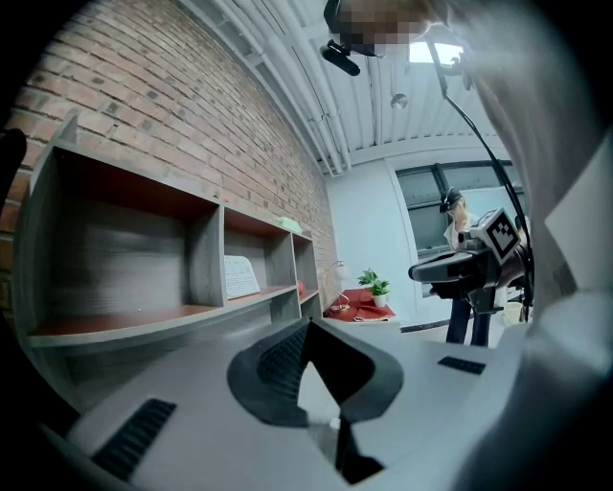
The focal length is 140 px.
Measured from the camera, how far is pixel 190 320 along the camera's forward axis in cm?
17.3

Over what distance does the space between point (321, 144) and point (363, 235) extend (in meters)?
1.38

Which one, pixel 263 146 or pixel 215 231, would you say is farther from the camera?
pixel 263 146

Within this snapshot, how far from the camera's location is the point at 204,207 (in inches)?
10.18

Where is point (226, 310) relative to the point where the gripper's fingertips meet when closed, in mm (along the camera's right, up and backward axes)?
(-161, -63, -131)

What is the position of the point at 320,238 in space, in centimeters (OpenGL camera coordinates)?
(12.8, 10.3, -145.0)

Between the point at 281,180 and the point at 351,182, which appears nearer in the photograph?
the point at 281,180

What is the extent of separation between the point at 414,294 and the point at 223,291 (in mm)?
2280

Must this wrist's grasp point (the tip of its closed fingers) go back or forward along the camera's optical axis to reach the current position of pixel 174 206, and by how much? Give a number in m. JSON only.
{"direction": "forward", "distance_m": 0.114}

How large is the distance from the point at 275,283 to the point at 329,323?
49.0 centimetres

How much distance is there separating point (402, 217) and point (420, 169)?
48.90 inches

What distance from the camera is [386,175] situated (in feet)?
6.55

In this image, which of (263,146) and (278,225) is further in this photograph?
(263,146)

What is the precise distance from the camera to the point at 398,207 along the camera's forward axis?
6.236ft

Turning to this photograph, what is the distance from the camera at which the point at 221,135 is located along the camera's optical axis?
431 millimetres

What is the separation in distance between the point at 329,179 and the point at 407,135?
5.012 ft

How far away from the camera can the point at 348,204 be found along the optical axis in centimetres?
217.3

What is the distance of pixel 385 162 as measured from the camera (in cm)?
201.0

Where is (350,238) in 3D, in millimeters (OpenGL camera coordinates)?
(633, 154, -2115)

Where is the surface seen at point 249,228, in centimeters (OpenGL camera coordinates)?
(-18.8, 6.4, -44.7)

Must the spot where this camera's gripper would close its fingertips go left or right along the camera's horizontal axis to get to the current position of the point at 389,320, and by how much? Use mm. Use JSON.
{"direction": "right", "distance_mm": 482}

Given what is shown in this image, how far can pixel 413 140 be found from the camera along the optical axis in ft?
5.74

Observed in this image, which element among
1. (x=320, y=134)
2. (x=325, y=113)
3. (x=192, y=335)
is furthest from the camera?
(x=320, y=134)

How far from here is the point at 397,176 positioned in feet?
7.29

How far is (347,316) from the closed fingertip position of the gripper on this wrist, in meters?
0.97

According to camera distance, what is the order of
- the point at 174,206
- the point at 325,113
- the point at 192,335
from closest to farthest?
the point at 174,206, the point at 192,335, the point at 325,113

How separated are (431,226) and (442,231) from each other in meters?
0.23
